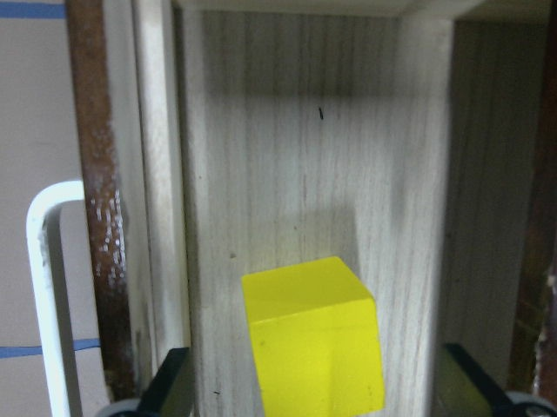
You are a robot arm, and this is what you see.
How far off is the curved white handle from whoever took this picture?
Roughly 14.7 centimeters
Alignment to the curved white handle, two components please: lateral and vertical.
Left by 9.9 centimeters, then up by 5.7 centimeters
